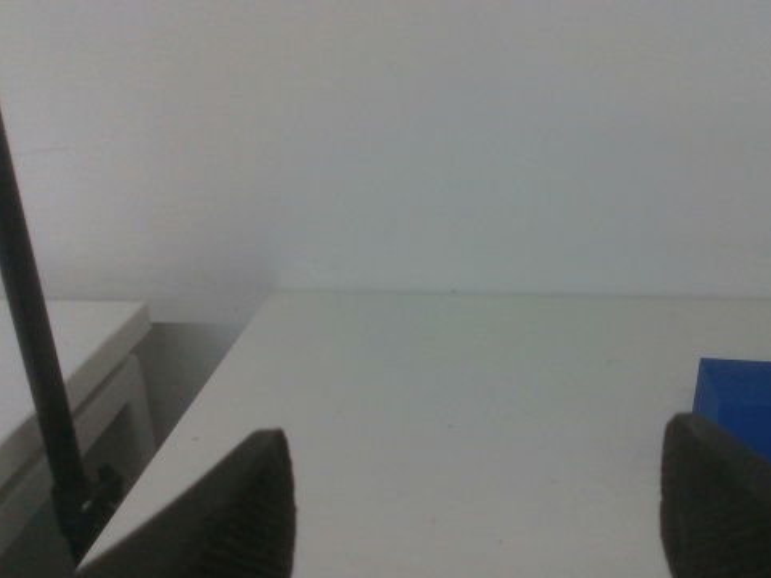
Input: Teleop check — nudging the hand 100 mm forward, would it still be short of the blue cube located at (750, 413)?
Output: yes
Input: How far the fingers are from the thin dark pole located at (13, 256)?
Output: around 422 mm
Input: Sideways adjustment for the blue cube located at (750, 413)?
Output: right by 150 mm
